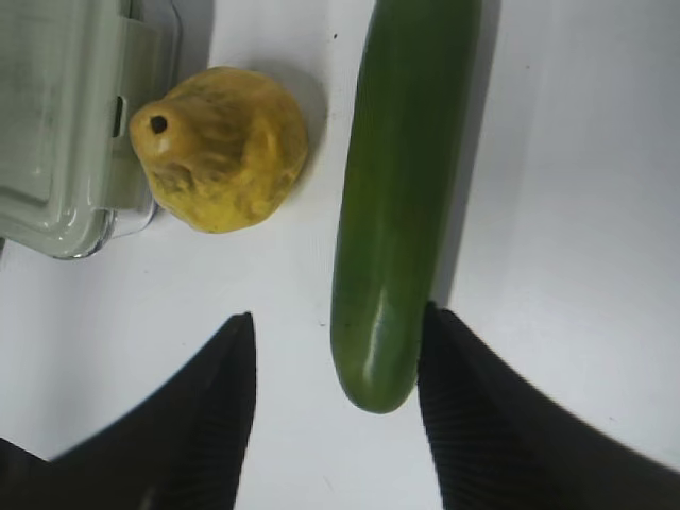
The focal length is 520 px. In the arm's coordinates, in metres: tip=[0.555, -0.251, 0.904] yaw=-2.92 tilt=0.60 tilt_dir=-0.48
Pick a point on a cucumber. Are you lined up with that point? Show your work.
Cucumber: at (419, 52)
Going straight down, the gripper lands at: (436, 291)
Error right in the picture: about -0.003 m
Error up in the picture: about 0.086 m
Picture right, in the arm's axes = (cos(yaw), sin(yaw)) = (cos(-2.92), sin(-2.92)) = (-0.976, -0.220)
Picture up, in the arm's axes = (-sin(yaw), cos(yaw)) = (0.220, -0.976)
Move = error right * picture right + error up * picture up = -0.003 * (-0.976, -0.220) + 0.086 * (0.220, -0.976) = (0.022, -0.083) m
Goal = tip + move = (0.555, -0.251) + (0.022, -0.083) = (0.577, -0.334) m
Distance to move = sqrt(0.022^2 + (-0.083)^2) = 0.086 m
Lined up (within 0.02 m)? 0.086 >= 0.02, so no
